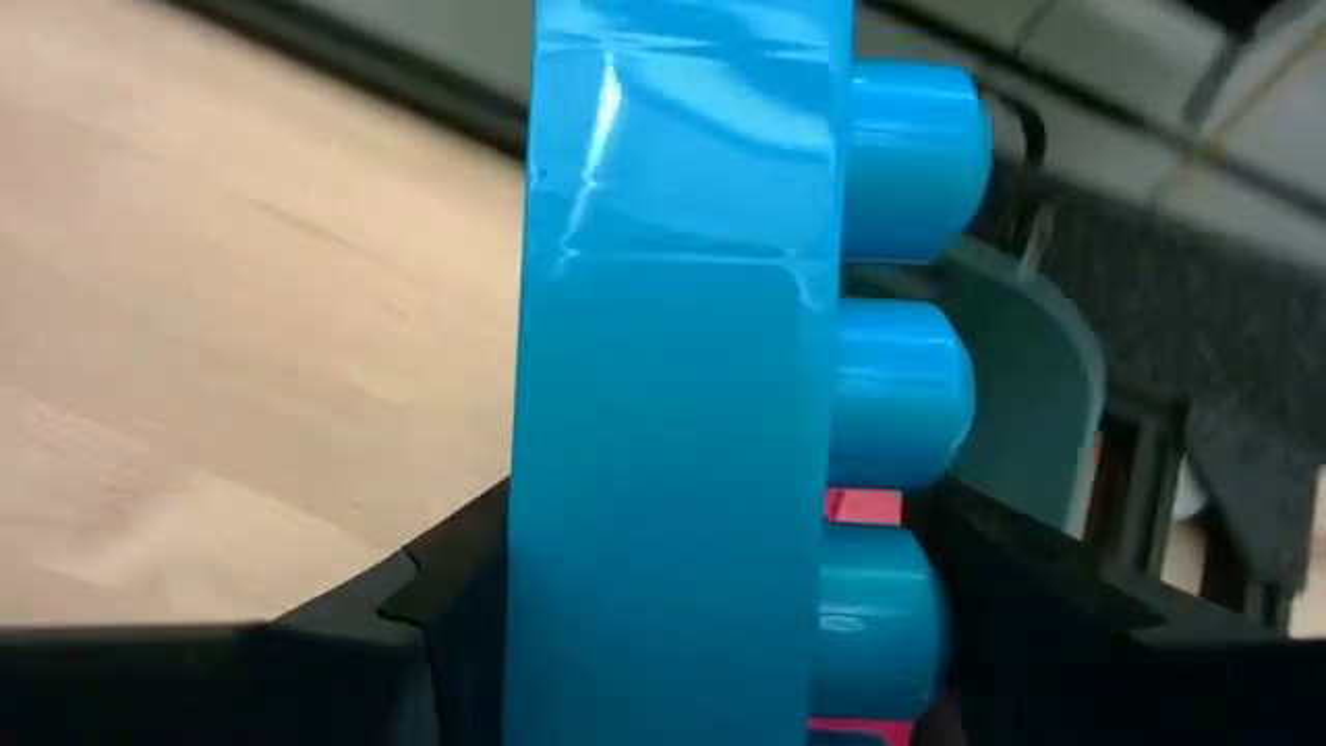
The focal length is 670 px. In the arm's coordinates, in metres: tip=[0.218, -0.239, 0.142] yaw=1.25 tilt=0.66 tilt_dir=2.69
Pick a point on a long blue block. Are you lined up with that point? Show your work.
Long blue block: pixel (684, 374)
Where the gripper would land, going straight down: (730, 488)
Error right in the image ≈ -0.012 m
Error up in the image ≈ 0.008 m
Image right, in the arm's axes = (cos(yaw), sin(yaw)) = (cos(1.25), sin(1.25)) = (0.315, 0.949)
Image up, in the arm's axes = (-sin(yaw), cos(yaw)) = (-0.949, 0.315)
Move = error right · image right + error up · image up = -0.012 · (0.315, 0.949) + 0.008 · (-0.949, 0.315) = (-0.011, -0.009) m
New position = tip + move = (0.218, -0.239) + (-0.011, -0.009) = (0.207, -0.248) m
Length of the move = √((-0.011)² + (-0.009)²) = 0.014 m
Lined up (within 0.02 m)? 0.014 < 0.02, so yes
